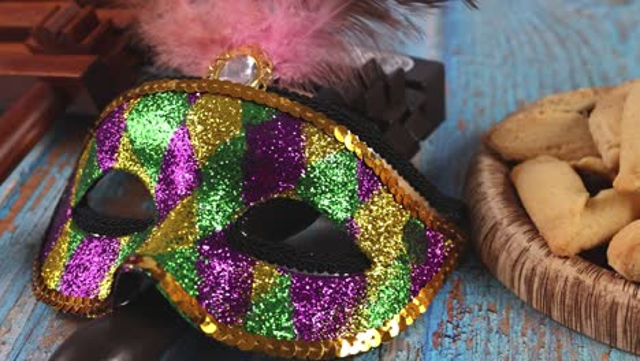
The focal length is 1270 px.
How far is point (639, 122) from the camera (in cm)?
53.0
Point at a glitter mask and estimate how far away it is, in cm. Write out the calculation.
Position in the image: (219, 203)
Edge pixels: (67, 190), (457, 252)
Span in pixels = √((457 - 67)² + (252 - 190)²) = 395 px
Physical span ≈ 16.0 cm
Depth = focal length · physical span / span in pixels = 1270 · 16.0 / 395 = 51.4 cm
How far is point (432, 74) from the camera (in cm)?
65.6
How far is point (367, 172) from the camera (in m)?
0.519
